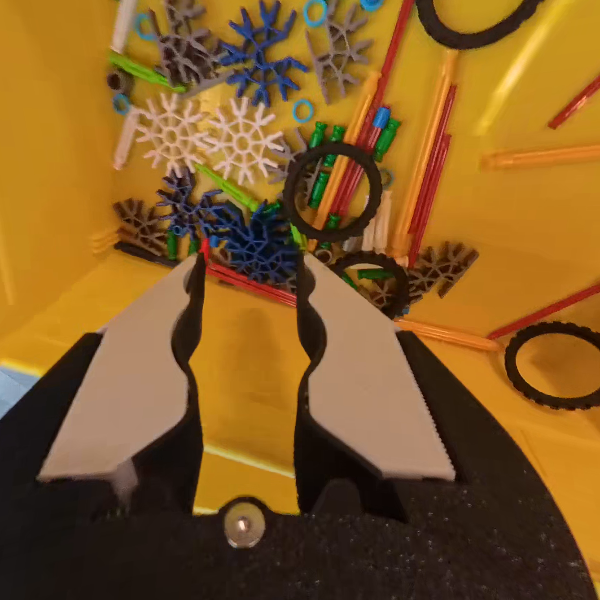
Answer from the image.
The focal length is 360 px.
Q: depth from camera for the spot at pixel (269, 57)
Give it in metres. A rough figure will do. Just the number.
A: 0.15
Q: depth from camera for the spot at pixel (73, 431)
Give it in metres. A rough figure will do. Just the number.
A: 0.06
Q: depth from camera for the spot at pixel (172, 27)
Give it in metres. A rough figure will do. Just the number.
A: 0.14
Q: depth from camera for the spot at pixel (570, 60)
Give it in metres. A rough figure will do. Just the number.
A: 0.15
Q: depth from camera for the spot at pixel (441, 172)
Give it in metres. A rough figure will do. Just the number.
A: 0.17
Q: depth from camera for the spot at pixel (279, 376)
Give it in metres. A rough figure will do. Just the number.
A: 0.16
